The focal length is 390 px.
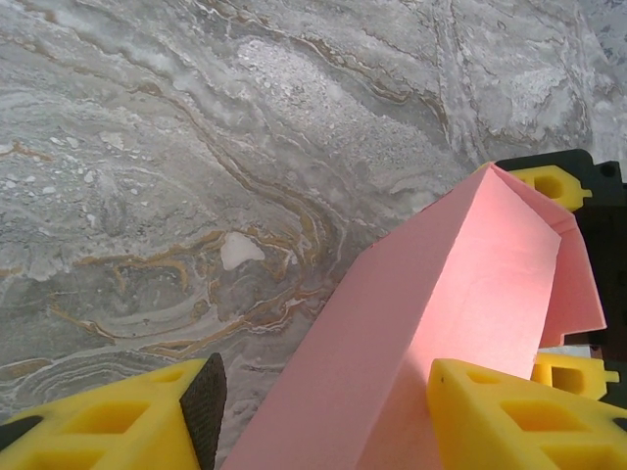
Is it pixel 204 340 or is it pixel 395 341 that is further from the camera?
pixel 204 340

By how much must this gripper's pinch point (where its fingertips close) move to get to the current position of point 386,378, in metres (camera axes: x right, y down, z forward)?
(0.016, 0.001, 0.003)

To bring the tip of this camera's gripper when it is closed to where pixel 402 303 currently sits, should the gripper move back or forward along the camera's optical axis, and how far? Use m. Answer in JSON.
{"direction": "forward", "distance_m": 0.027}

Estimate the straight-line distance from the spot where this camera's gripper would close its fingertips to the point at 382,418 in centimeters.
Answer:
1.6

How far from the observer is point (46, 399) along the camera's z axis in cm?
13.6

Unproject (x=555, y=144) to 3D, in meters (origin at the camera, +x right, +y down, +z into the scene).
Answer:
(0.233, -0.090, 0.374)

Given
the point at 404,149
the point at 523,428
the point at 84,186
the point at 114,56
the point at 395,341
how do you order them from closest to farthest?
the point at 523,428 < the point at 395,341 < the point at 84,186 < the point at 114,56 < the point at 404,149

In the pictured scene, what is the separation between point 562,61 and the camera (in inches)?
17.31

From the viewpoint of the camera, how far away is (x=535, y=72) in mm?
398

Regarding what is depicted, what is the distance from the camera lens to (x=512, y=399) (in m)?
0.069

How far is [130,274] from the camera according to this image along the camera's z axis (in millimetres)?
161

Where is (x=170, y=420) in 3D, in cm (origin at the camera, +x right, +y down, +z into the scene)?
(-2.5, 3.1, 6.5)

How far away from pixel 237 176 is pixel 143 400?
0.141 meters

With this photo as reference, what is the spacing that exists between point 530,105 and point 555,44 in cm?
13.9

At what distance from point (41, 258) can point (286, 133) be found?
0.134 metres

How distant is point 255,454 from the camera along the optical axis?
5.31 inches

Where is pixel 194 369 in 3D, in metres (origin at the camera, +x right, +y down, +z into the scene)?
(-0.026, 0.029, 0.082)

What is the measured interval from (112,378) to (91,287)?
1.44 inches

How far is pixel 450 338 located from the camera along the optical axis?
0.340 ft

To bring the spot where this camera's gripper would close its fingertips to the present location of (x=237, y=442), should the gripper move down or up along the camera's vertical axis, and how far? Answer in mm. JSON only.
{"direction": "down", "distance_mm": 52}

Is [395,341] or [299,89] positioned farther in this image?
[299,89]

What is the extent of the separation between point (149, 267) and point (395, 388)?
0.119m

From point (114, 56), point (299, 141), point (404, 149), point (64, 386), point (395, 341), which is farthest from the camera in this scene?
point (404, 149)

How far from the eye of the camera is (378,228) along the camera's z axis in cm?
23.4

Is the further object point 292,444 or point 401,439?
point 292,444

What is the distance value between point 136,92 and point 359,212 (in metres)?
0.133

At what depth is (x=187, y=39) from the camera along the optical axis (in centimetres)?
20.7
